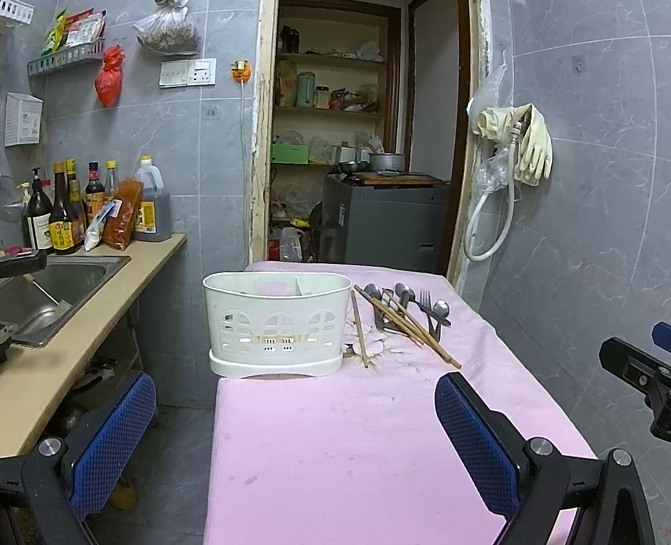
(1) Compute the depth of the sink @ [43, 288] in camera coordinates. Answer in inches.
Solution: The depth is 26.5 in.
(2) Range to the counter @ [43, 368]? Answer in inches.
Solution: Close to 13.2 in.
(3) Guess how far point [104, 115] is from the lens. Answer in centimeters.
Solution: It's 79.4 cm away.
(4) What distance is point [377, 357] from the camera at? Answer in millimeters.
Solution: 512 mm from the camera.
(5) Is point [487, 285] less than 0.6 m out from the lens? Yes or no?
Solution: No
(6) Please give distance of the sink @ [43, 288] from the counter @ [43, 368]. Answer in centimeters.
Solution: 52.0 cm
